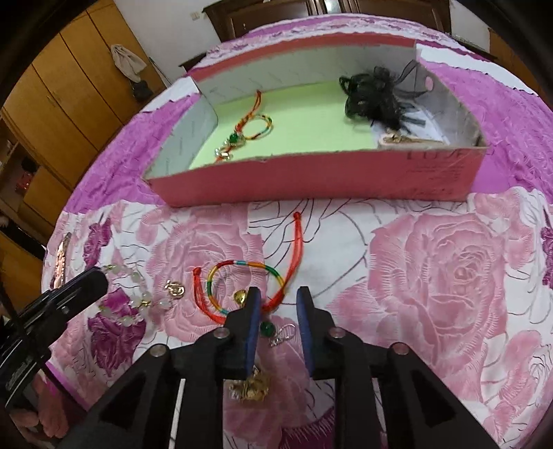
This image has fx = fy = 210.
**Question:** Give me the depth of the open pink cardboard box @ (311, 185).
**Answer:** About 13.3 cm.

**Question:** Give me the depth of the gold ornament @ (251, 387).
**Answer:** About 9.9 cm.

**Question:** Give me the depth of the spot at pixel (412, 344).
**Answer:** About 8.4 cm.

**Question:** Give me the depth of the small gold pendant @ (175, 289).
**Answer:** About 15.2 cm.

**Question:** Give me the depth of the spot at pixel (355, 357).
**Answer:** About 6.2 cm.

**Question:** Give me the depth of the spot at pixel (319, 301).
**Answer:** About 11.7 cm.

